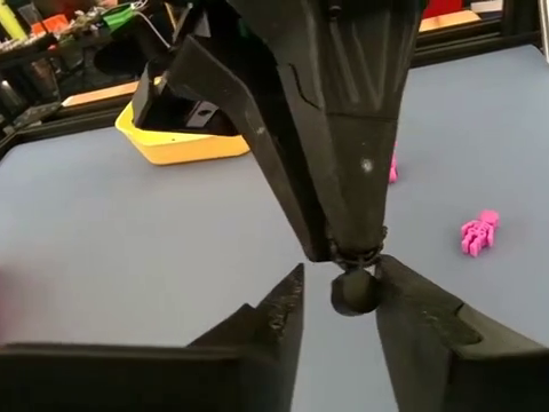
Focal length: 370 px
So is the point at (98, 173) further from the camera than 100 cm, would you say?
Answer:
Nope.
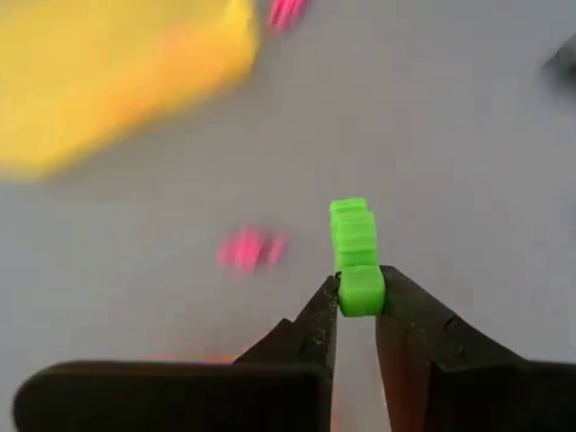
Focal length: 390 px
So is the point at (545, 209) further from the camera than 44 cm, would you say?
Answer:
Nope.
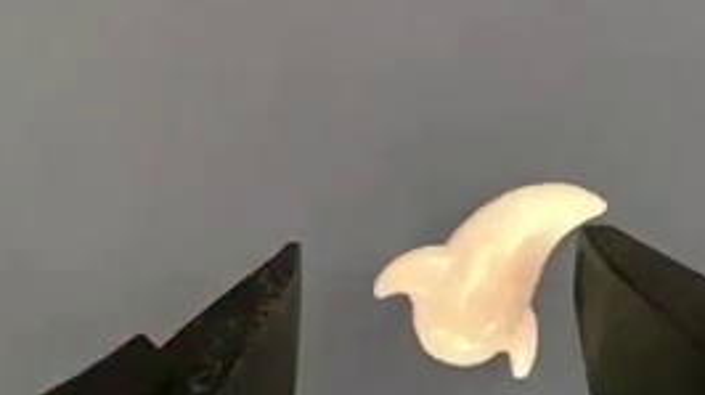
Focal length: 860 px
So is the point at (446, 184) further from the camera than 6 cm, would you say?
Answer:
Yep.
